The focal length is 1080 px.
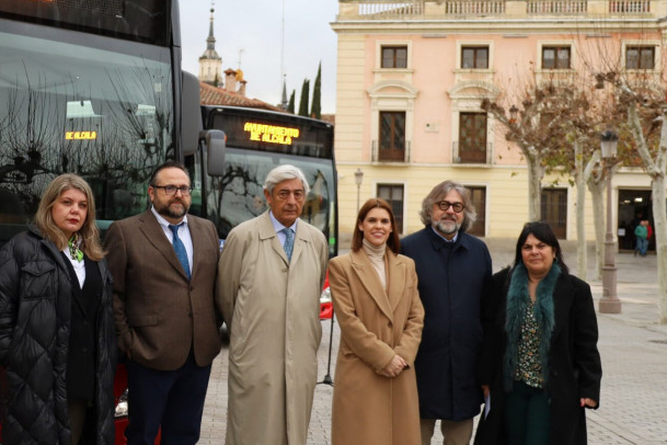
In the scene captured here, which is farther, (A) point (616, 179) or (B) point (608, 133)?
(A) point (616, 179)

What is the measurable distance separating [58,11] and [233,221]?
1014 cm

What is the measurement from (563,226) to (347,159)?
9.77 meters

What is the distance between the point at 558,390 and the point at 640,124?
864 inches

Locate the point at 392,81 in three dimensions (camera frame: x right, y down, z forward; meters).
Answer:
(2.60, -6.26, 48.32)

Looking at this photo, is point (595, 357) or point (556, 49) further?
point (556, 49)

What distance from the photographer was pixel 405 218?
4791 centimetres

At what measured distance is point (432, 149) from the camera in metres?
48.8

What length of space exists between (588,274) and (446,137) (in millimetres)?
14958

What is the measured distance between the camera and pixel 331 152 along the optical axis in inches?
657

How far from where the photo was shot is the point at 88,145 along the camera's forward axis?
5.21 metres

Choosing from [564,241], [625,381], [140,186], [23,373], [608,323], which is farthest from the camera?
[564,241]

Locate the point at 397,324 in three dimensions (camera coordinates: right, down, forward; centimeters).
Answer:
(30, 49, 525)

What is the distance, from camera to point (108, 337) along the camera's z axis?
16.1 feet

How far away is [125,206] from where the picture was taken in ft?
17.9

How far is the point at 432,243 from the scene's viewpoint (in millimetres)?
5541

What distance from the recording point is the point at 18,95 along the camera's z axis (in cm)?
494

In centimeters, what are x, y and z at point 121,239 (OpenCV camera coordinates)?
(-100, 8, 507)

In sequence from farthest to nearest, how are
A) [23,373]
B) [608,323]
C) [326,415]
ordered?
1. [608,323]
2. [326,415]
3. [23,373]

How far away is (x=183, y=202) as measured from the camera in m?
5.17

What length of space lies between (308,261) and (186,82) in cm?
145

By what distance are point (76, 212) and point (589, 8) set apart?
4485 cm

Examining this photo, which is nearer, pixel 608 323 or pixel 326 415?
pixel 326 415
